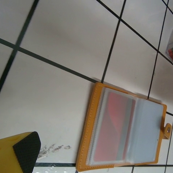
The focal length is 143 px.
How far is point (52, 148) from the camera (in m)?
0.147
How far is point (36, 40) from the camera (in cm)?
13.8
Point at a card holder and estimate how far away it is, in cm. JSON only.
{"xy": [125, 133], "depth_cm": 19.7}
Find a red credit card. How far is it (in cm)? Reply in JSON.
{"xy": [112, 129], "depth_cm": 18.3}
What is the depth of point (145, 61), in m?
0.239
